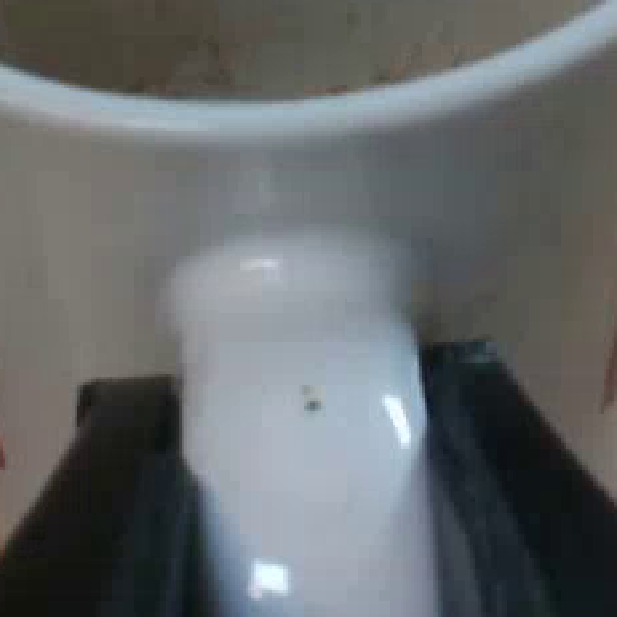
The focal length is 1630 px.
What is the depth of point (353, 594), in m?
0.092
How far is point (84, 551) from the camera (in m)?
0.081
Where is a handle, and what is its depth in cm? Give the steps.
Pixel: (305, 418)
Opposite edges: (200, 494), (429, 473)
Apparent span = √((429 - 200)² + (494 - 473)²) = 230 px
Real span ≈ 1.4 cm
Depth = focal length × real span / apparent span = 1630 × 1.4 / 230 = 9.9 cm
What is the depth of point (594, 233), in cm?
13.3
